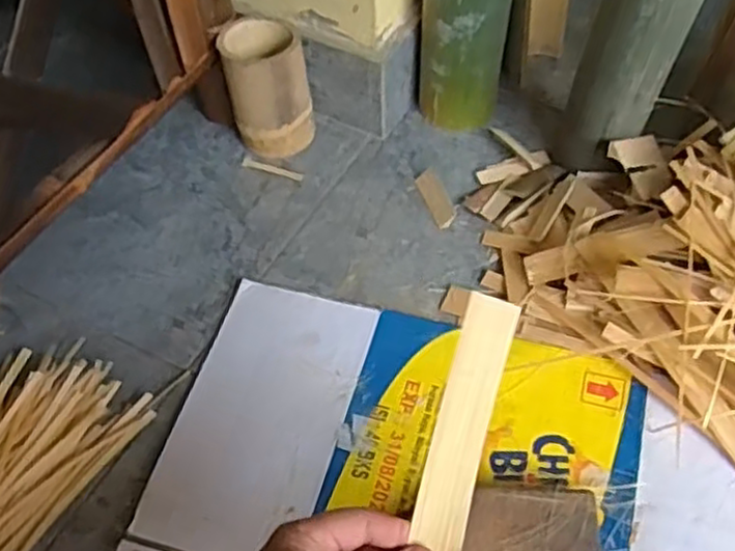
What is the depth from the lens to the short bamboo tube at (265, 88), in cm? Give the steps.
Opposite edges: (249, 17), (285, 160)
Actual size across the view: about 16.1 cm
Apparent size = sqrt((285 - 249)^2 + (160 - 17)^2) = 147 px
Focal length: about 750 px
Depth = focal length * actual size / apparent size = 750 * 16.1 / 147 = 82.1 cm
